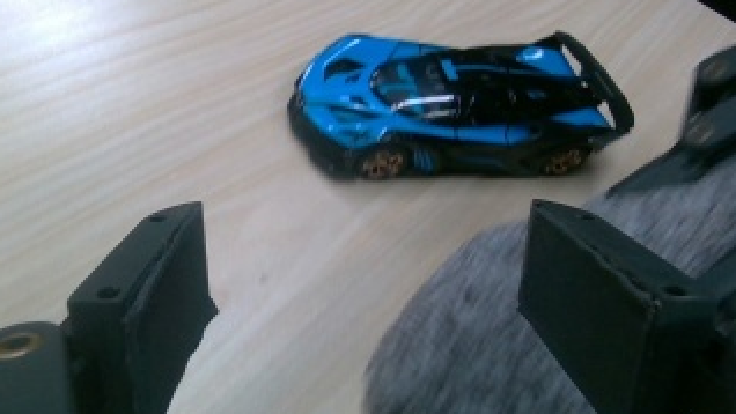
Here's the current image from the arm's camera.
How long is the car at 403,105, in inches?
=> 6.1 inches
